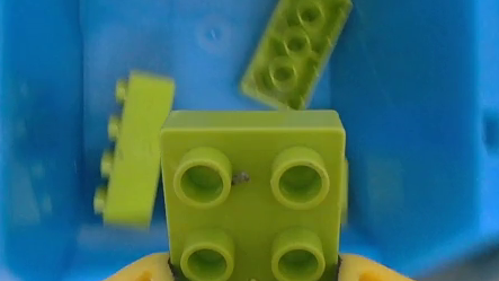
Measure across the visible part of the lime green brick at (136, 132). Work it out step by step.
Actual size ≈ 6.3 cm
Edges: (120, 224), (147, 76)
Size in pixels = √((147 - 120)² + (224 - 76)²) = 150 px
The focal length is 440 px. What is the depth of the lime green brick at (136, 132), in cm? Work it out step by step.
Distance from the camera = focal length × actual size / size in pixels = 440 × 6.3 / 150 = 18.5 cm
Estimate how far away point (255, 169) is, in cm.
7.6
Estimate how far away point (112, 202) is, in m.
0.184
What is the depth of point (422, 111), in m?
0.163
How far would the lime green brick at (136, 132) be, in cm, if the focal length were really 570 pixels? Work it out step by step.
Distance from the camera = focal length × actual size / size in pixels = 570 × 6.3 / 150 = 23.9 cm
